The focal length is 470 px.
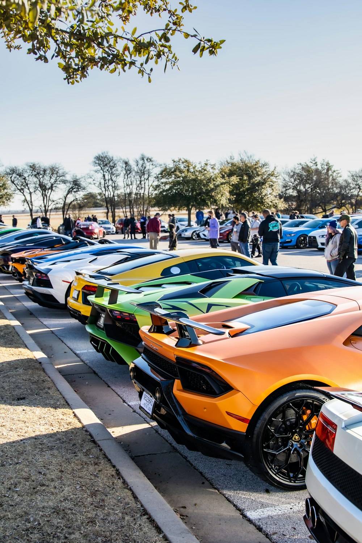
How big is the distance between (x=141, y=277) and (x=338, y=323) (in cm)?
429

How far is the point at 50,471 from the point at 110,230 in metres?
43.3

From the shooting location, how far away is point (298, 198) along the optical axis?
2451 inches

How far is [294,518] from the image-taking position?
3180 millimetres

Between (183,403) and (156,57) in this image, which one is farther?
(156,57)

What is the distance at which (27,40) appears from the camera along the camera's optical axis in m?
6.15

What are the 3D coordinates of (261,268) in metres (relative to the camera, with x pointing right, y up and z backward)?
(1.03, 0.03, -6.12)

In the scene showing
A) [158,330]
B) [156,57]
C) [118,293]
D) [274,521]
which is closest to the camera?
[274,521]

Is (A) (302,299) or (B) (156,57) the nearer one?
(A) (302,299)

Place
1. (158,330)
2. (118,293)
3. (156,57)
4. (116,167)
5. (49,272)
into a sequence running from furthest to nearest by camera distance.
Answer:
(116,167)
(49,272)
(156,57)
(118,293)
(158,330)

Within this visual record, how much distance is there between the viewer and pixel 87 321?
627 centimetres

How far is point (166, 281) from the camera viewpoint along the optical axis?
7145 mm

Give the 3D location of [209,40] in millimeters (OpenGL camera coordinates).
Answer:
(386, 3144, -6449)

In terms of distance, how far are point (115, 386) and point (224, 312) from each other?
1928 millimetres

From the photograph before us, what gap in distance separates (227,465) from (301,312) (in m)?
1.43

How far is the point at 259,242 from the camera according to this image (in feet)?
62.8

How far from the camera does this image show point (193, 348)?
11.4 feet

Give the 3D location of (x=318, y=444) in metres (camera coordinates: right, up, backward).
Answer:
(0.75, -0.94, -2.58)

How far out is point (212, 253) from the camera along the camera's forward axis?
25.7ft

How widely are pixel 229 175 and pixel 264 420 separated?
49.8 metres

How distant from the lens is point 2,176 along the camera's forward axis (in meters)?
47.3

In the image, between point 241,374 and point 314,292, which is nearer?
point 241,374

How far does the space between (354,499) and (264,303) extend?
2730 mm
